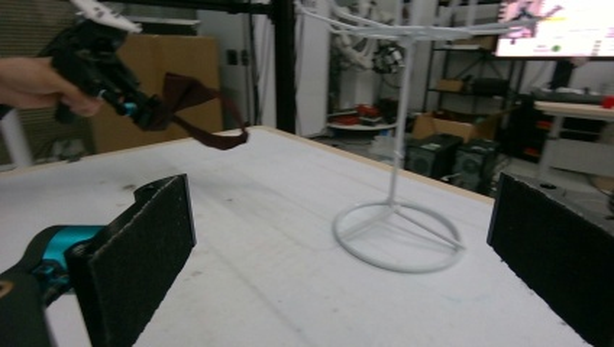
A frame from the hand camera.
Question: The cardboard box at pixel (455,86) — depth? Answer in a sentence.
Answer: From where the picture was taken, the cardboard box at pixel (455,86) is about 305.1 cm away.

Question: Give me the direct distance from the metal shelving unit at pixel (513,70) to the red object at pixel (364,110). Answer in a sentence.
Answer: Measured in 3D, the distance from the metal shelving unit at pixel (513,70) to the red object at pixel (364,110) is 135.3 cm.

